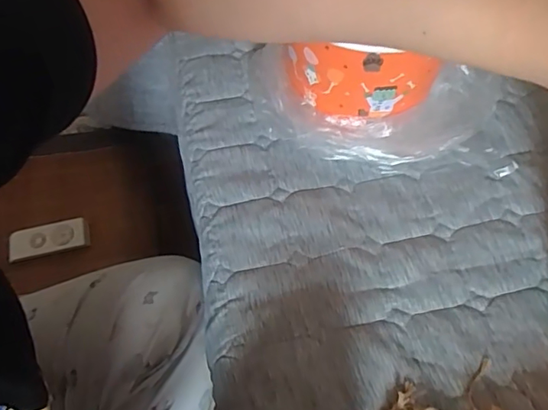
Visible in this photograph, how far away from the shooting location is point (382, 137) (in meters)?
0.450

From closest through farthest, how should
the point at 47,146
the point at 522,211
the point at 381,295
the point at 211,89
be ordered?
the point at 381,295 < the point at 522,211 < the point at 211,89 < the point at 47,146

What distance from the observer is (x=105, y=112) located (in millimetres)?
815

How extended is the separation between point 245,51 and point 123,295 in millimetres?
304

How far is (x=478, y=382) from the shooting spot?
0.375 meters

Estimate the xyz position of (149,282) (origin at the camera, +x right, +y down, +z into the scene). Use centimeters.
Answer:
(-14.3, 8.9, 58.1)

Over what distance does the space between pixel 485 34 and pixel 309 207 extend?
0.233 m

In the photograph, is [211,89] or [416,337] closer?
[416,337]

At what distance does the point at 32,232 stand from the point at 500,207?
685 millimetres

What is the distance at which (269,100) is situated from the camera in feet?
1.617

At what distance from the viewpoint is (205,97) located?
52.2 cm

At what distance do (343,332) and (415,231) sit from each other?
0.113 meters

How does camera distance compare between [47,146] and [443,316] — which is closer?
[443,316]

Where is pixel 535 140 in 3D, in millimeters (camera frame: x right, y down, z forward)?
(246, -61, 492)

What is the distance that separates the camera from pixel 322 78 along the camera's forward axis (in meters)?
0.424

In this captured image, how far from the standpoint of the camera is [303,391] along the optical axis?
14.41 inches

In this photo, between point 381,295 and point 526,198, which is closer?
point 381,295

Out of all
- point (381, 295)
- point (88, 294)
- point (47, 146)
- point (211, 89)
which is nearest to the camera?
point (381, 295)

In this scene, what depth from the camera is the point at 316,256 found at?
0.430m

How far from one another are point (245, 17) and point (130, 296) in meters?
0.368

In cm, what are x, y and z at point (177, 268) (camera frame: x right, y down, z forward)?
(-11.4, 7.5, 60.1)

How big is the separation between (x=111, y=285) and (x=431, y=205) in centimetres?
36.5

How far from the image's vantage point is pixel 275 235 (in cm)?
43.7
